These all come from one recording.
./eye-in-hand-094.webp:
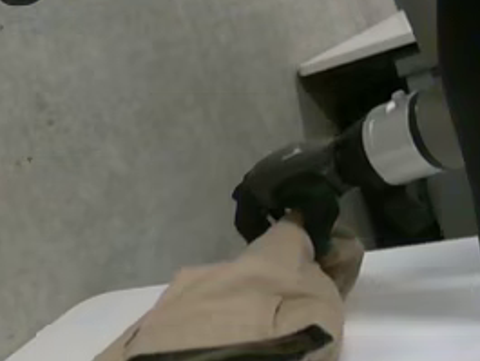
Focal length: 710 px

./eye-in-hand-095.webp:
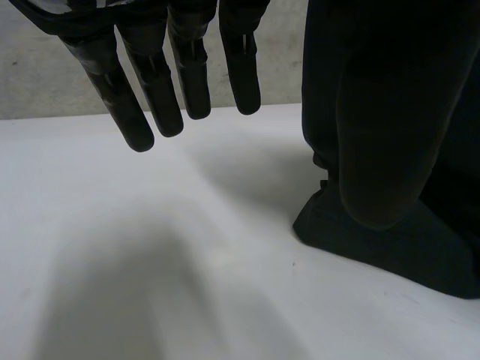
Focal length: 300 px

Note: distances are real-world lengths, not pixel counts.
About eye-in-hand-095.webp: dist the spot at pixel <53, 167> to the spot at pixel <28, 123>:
274 millimetres
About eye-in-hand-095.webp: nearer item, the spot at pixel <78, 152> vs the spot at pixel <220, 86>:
the spot at pixel <78, 152>
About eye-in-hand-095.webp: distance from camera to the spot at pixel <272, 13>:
703 millimetres
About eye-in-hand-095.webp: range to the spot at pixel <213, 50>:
678 millimetres
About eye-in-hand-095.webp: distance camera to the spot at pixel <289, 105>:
805 millimetres
